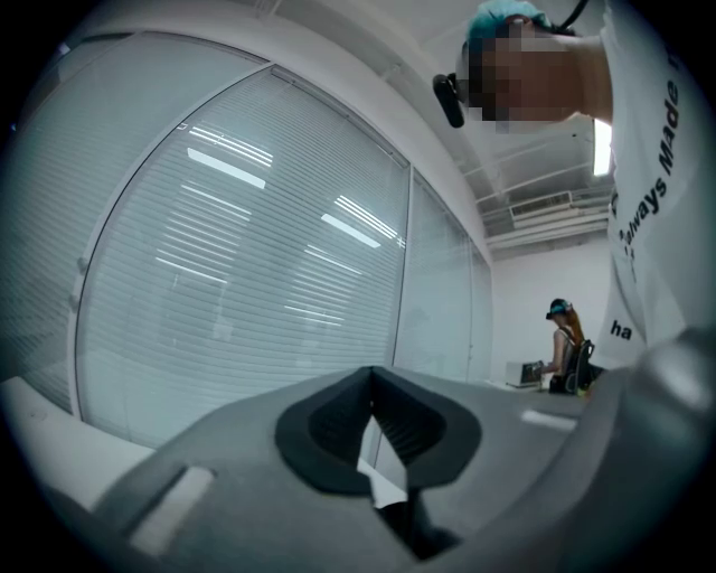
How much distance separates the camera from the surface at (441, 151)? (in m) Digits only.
1.96
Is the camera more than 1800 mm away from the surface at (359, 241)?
Nope.
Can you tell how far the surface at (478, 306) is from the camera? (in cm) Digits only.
201
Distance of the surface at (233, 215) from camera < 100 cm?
Yep.
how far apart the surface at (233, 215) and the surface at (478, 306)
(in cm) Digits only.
262
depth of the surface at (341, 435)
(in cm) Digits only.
7
